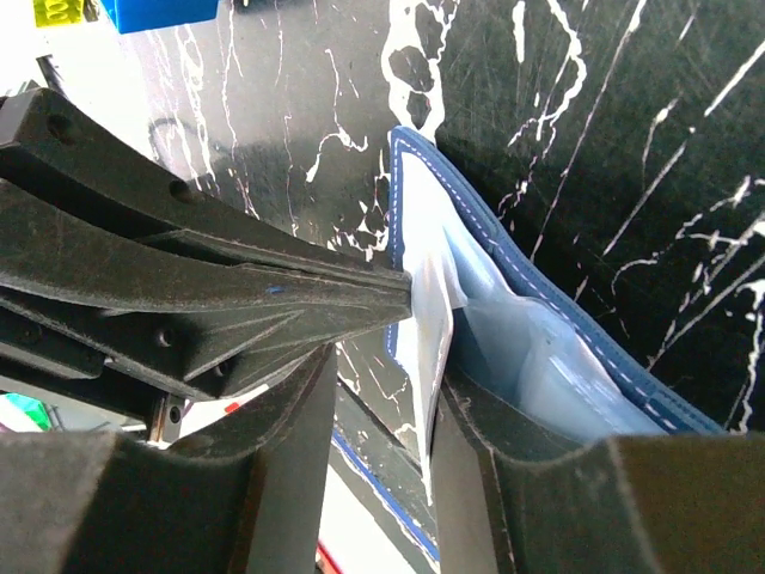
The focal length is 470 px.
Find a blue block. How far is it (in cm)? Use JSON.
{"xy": [132, 20], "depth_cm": 16.3}
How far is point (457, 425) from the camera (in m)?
0.083
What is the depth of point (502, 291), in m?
0.118
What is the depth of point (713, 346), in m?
0.097
